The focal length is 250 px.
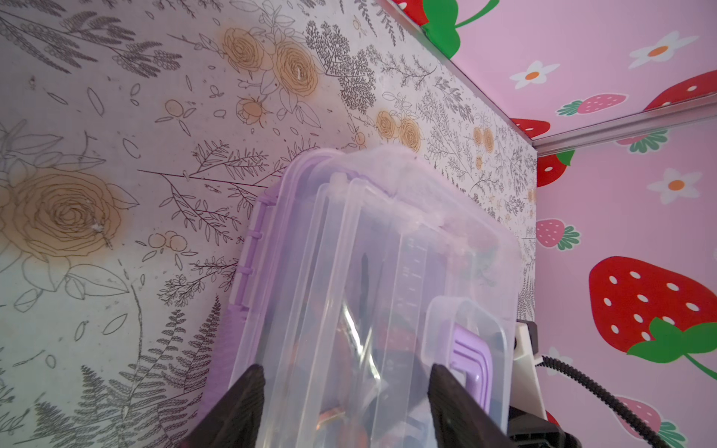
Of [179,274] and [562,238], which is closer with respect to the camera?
[179,274]

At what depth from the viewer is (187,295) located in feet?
0.517

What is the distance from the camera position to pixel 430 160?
1.056 ft

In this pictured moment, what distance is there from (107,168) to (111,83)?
0.044m

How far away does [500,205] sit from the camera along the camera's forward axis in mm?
459

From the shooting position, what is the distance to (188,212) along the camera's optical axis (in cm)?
15.8

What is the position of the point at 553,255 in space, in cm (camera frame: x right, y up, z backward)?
(49.7, -4.5, -60.6)

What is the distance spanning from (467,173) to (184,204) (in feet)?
1.215

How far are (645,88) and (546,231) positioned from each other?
296 mm

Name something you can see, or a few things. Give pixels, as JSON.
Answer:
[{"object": "lid", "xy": [387, 252]}]

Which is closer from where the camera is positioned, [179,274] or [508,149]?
[179,274]

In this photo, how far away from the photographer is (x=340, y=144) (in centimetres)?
23.2

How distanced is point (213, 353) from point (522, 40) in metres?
0.500

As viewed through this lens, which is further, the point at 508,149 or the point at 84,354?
the point at 508,149

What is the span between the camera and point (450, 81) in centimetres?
35.3

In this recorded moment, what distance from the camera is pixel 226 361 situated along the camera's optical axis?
165 millimetres

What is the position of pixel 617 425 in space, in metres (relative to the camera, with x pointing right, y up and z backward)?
(0.546, -0.359, -0.505)

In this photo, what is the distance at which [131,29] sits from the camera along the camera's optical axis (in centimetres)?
14.2
